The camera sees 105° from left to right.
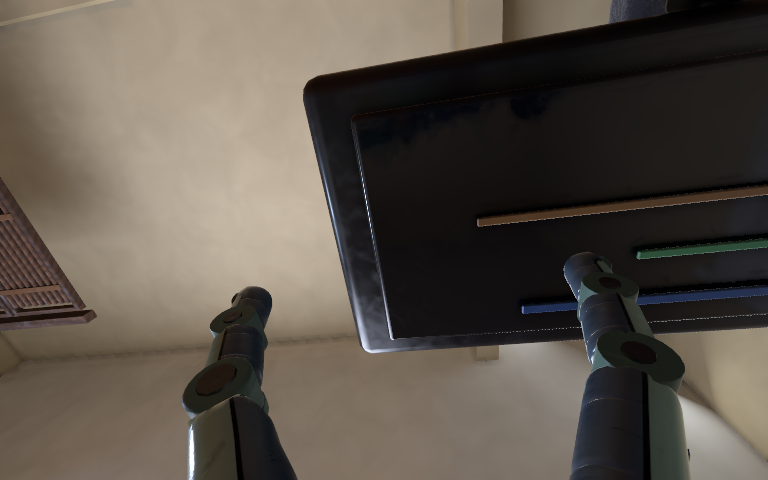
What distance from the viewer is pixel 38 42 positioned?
2.016 meters

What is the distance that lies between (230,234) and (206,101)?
3.367 feet

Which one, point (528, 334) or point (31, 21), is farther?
point (31, 21)

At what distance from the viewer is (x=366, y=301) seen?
465 millimetres

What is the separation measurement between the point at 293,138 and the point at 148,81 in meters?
1.052

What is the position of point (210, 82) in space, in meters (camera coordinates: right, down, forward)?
(-1.198, -1.088, 2.053)

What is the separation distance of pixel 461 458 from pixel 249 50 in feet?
9.509

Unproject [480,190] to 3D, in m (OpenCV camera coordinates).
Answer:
(0.119, -0.061, 0.368)

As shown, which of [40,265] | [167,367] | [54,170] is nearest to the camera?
[40,265]

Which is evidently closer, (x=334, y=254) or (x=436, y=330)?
(x=436, y=330)

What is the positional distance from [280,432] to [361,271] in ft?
7.305

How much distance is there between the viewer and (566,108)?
325mm

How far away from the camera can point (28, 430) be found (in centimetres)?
243.8

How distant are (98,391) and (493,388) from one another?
3474mm

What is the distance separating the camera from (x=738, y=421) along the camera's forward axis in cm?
168.0

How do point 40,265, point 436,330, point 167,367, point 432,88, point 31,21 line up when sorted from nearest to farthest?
point 432,88 → point 436,330 → point 40,265 → point 31,21 → point 167,367

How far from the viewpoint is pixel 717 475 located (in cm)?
153.4

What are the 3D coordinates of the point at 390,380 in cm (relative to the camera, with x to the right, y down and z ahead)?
(5.2, 111.8, 236.5)

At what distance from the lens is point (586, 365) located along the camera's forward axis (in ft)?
7.318

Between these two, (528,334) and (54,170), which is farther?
(54,170)

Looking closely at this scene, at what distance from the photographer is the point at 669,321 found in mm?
446

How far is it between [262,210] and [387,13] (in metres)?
1.644

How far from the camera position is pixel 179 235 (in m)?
2.562
